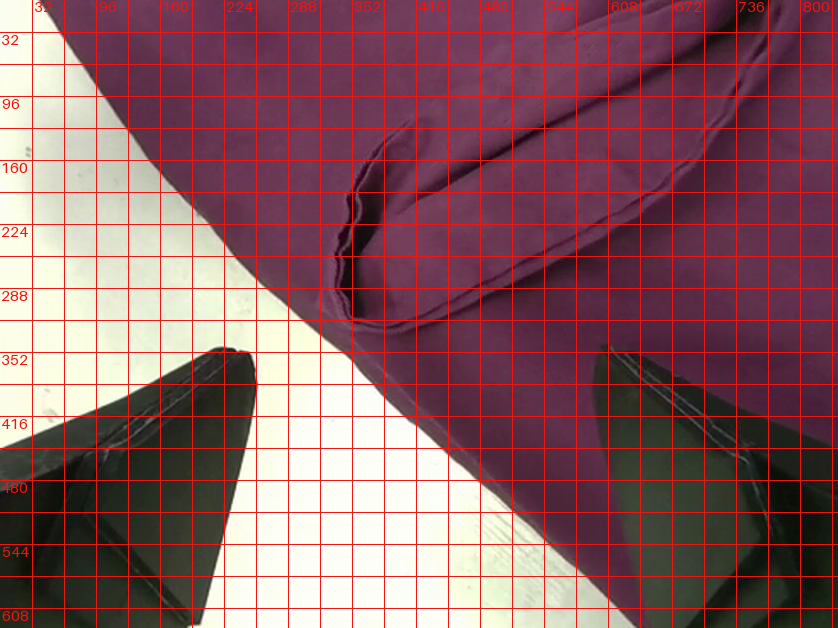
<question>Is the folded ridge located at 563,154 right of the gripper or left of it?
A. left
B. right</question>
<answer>B. right</answer>
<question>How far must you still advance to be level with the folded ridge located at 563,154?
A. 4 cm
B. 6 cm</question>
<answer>B. 6 cm</answer>
